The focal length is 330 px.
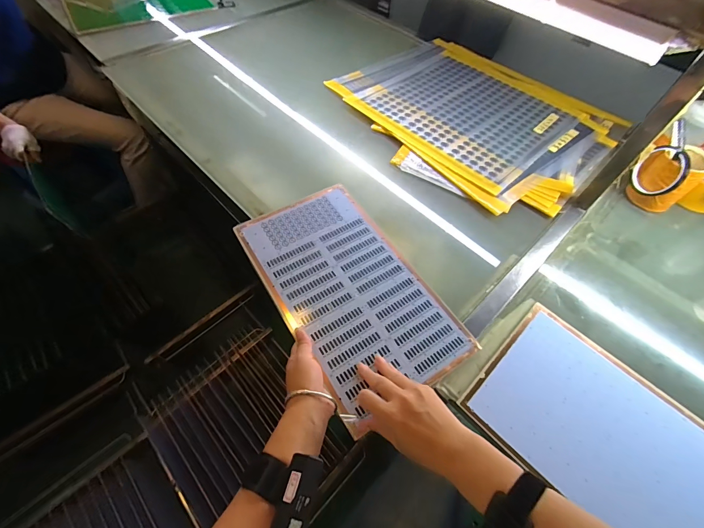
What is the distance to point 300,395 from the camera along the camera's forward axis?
0.39m

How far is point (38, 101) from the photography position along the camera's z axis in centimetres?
103.0

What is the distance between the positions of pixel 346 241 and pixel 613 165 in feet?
1.58

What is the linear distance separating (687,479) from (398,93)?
0.87 m

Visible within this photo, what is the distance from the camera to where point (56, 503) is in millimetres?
751

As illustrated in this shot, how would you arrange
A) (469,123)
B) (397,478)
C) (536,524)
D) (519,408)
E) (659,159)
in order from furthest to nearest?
(469,123), (659,159), (397,478), (519,408), (536,524)

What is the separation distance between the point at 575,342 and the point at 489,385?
15.5cm

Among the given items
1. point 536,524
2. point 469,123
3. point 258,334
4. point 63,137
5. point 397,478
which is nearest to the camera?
point 536,524

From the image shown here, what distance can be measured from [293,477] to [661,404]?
503mm

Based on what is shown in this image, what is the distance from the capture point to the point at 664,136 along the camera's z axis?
0.60 metres

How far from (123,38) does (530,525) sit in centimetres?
144.1

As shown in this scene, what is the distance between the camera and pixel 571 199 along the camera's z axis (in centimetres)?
65.0

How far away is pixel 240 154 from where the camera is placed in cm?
73.0

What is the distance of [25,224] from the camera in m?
1.05

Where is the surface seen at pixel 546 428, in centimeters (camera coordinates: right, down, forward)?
(25.8, 21.7, 43.5)

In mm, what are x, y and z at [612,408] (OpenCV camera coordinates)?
(359, 199, 453)

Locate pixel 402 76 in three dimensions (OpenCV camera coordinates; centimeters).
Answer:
(13.1, -48.5, 85.0)

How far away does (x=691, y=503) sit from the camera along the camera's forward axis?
1.361 feet

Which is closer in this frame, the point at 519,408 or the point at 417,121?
the point at 519,408

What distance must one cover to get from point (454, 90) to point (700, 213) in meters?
0.57

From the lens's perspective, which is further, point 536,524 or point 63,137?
point 63,137

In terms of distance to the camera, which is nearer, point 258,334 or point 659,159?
point 659,159

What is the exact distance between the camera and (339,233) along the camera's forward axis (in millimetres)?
587
